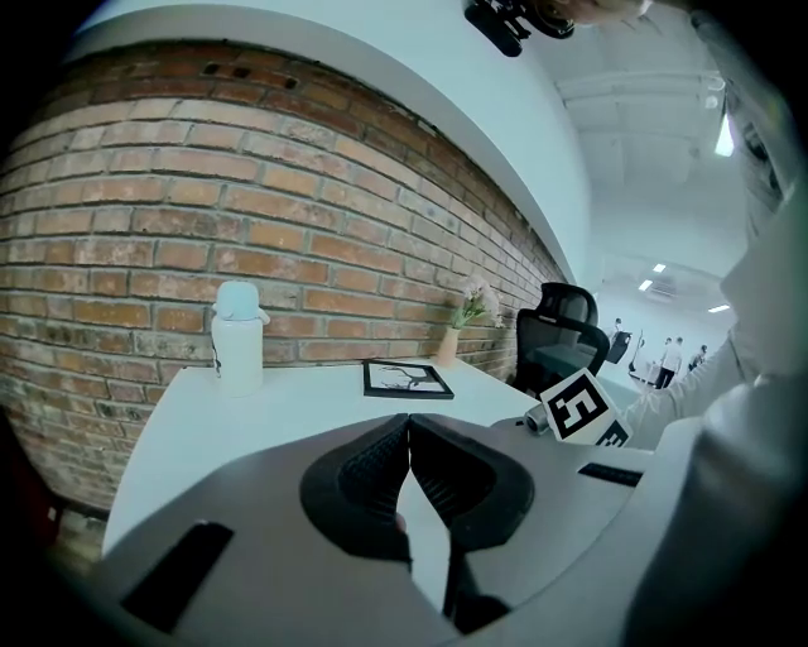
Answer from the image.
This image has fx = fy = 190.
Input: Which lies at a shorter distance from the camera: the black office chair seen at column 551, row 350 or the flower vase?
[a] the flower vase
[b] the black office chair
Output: a
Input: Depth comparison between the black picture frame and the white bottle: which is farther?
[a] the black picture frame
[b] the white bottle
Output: a
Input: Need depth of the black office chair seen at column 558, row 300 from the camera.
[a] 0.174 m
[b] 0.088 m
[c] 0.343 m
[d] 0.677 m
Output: d
